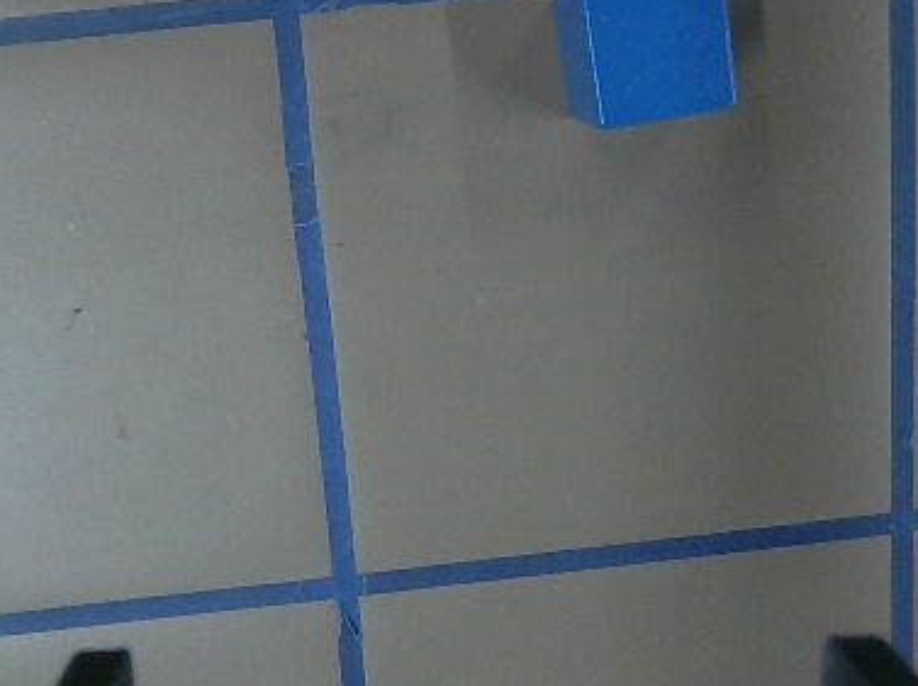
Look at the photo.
Query: Before grasping, in my camera's picture, do I need to go up or down to point straight at the blue block located at 644,42?
Result: up
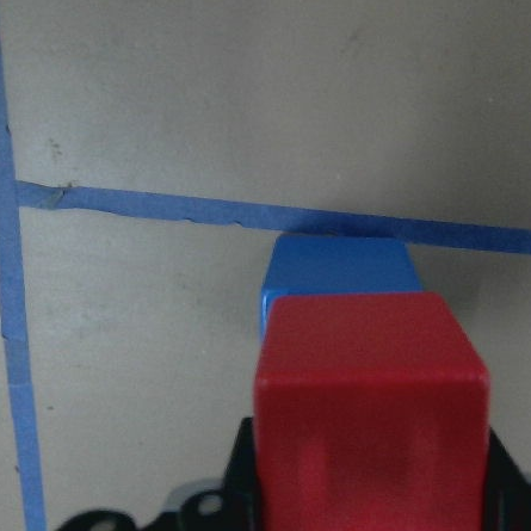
Query: Before grasping, in my camera's picture, do I need to go up or down to point straight at the red block located at 372,380?
Result: up
